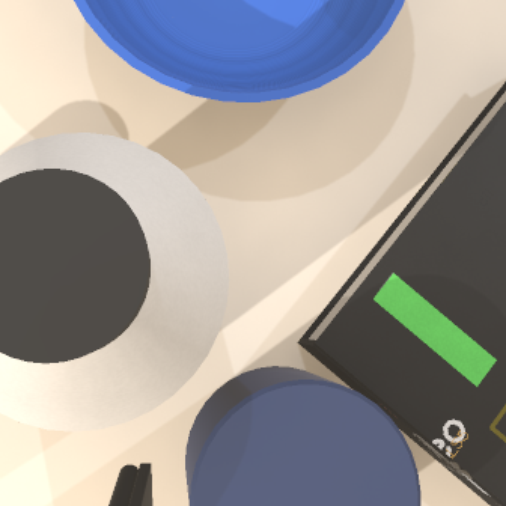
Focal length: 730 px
Left of the end effector or right of it, where's the bottle seen at (77, 282)? Tell me briefly. Pretty sure it's left.
How far are the fingers' ends from the cylinder seen at (298, 481)? Tell me briefly. roughly 6.5 cm
am i left of point (479, 62) yes
How far in front of the end effector tip, along its axis, is point (479, 62)? Tell me briefly. Approx. 14.8 cm.
My camera shows the bottle seen at (77, 282); should I move up or down in this frame to point straight at it? Tell me briefly. It's up.
